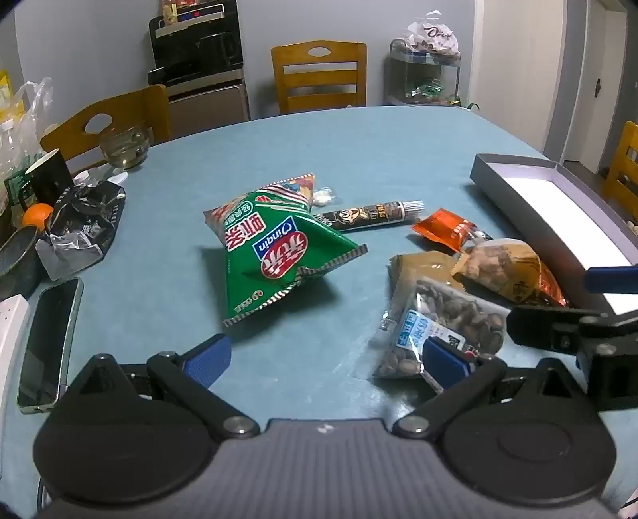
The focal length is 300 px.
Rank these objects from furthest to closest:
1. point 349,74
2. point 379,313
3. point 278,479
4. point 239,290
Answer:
1. point 349,74
2. point 379,313
3. point 239,290
4. point 278,479

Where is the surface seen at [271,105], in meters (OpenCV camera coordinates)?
(-0.270, -0.815, 1.358)

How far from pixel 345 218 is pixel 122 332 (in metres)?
0.263

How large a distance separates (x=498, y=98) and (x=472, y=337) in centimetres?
224.9

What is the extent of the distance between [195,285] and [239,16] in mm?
1403

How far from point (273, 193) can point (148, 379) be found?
0.633 ft

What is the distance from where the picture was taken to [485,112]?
1.702 meters

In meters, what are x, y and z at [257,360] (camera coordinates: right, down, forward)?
(-0.052, 0.076, 0.219)

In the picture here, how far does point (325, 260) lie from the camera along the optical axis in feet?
0.756

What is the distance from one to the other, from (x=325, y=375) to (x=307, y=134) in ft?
1.454

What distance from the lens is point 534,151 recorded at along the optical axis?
0.481 metres

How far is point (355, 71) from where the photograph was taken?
45.60 inches

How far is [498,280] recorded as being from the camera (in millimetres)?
234

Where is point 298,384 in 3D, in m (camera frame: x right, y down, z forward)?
(-0.018, 0.088, 0.205)

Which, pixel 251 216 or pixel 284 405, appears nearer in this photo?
pixel 284 405

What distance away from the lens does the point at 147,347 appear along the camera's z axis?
22.5cm

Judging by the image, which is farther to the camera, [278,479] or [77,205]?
[77,205]

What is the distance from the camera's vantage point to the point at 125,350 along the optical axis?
221 millimetres

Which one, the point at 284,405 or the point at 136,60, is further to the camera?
the point at 136,60

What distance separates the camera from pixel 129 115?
0.537m

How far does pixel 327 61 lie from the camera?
44.33 inches

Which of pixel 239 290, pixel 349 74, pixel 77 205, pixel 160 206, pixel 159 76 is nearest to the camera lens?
pixel 239 290

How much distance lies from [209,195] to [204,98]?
0.810 meters
